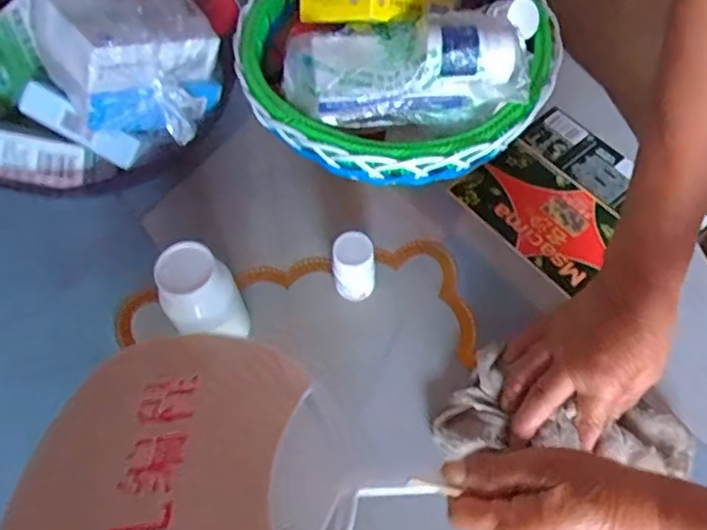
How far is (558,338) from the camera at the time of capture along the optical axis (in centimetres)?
41.9

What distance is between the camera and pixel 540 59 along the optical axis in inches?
19.29

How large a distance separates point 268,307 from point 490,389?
18.7 cm

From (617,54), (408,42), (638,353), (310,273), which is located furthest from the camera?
(617,54)

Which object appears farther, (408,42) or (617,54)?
(617,54)

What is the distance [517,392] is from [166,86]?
337 mm

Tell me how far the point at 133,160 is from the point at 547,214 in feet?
1.139

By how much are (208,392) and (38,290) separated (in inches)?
12.13

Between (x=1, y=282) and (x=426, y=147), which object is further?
(x=1, y=282)

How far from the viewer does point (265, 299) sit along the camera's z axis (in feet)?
1.630

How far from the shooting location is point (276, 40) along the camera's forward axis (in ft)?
1.755

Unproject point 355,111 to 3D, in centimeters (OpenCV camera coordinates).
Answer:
(0.1, -11.4, 44.6)

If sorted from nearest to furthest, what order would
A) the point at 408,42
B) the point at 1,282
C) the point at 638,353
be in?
the point at 638,353, the point at 408,42, the point at 1,282

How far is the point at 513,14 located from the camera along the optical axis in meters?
0.486

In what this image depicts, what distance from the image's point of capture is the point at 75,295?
60.4 centimetres

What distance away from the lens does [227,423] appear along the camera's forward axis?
14.58 inches

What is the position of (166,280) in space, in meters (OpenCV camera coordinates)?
(-0.122, 0.010, 0.394)

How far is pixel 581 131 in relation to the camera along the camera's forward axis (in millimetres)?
568

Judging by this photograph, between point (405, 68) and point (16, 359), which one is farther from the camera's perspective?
point (16, 359)

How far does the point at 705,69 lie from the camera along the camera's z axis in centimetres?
31.7

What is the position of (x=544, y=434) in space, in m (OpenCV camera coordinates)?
(0.133, 0.118, 0.418)

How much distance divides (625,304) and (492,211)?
0.566ft

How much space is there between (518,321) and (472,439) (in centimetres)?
10.7
